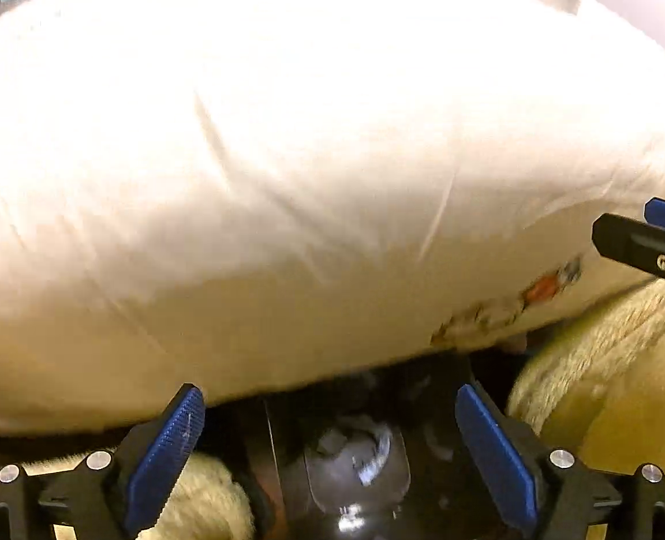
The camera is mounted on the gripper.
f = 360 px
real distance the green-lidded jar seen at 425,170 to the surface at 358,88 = Not in view.
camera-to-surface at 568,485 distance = 5.4 centimetres.
